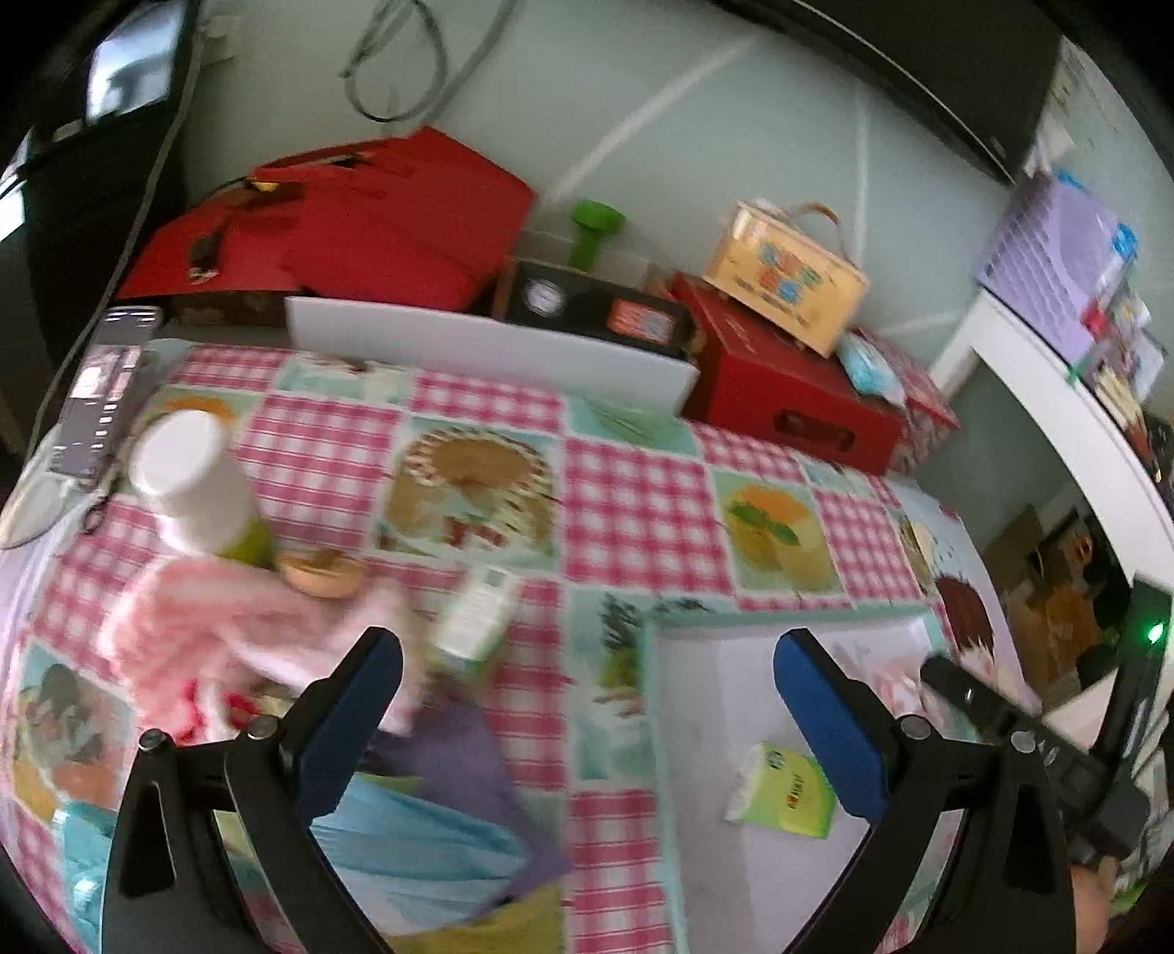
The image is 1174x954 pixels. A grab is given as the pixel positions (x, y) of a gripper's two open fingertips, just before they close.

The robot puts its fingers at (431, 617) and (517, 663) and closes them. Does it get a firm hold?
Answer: Yes

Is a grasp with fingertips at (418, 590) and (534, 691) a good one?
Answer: Yes

